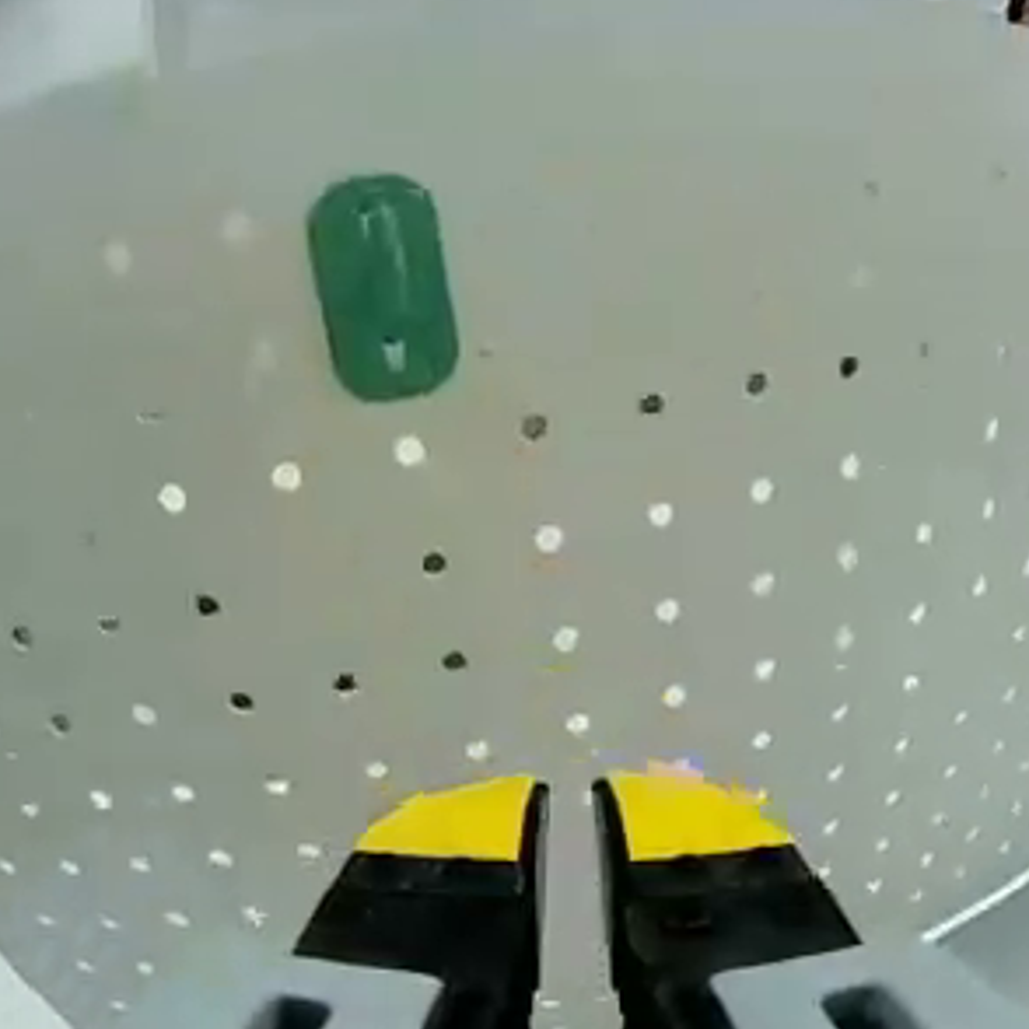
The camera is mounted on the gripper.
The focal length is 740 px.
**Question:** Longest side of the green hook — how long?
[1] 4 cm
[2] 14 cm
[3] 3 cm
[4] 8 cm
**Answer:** 1

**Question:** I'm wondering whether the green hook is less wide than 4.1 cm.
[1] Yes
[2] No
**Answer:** 1

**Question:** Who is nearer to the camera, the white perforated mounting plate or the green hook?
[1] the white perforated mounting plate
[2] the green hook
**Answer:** 2

